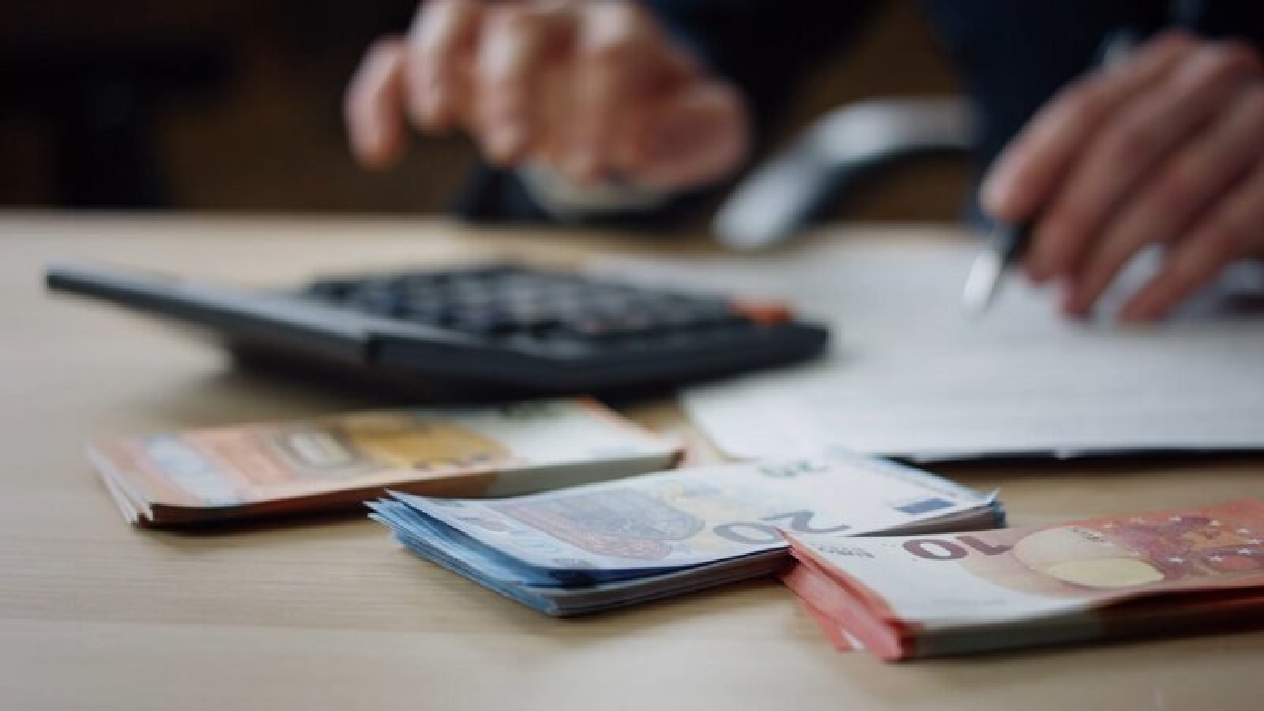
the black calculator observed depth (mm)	518
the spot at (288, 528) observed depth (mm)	423
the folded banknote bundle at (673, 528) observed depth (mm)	407
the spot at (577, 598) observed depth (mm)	382
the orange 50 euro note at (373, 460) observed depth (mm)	452
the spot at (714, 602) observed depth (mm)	391
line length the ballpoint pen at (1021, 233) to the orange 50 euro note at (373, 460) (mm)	310
